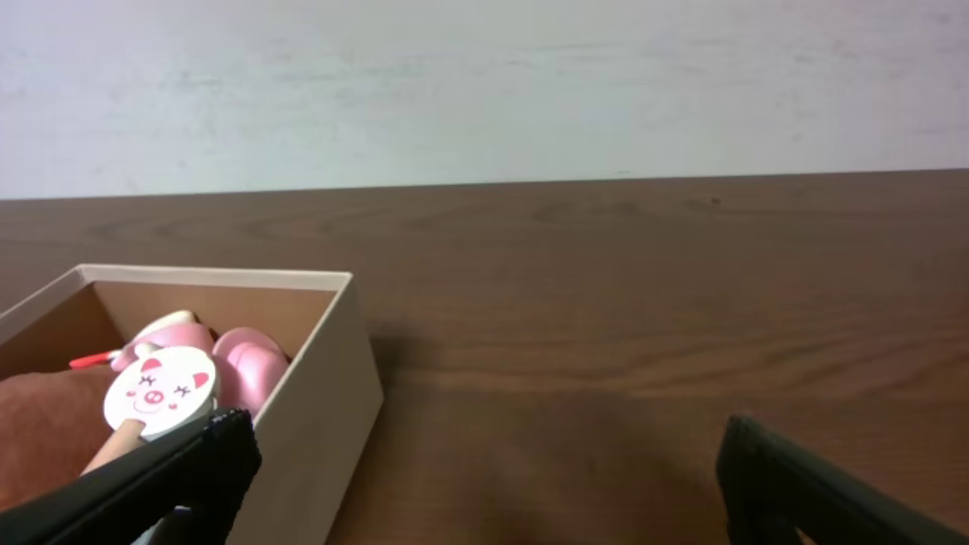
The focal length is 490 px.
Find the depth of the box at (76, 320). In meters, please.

The depth is 0.295 meters.

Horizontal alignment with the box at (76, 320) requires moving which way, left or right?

The answer is left.

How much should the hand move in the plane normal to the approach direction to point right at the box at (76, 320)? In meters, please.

It's 0.246 meters left and 0.079 meters down in the gripper's frame.

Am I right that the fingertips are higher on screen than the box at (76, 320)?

No.

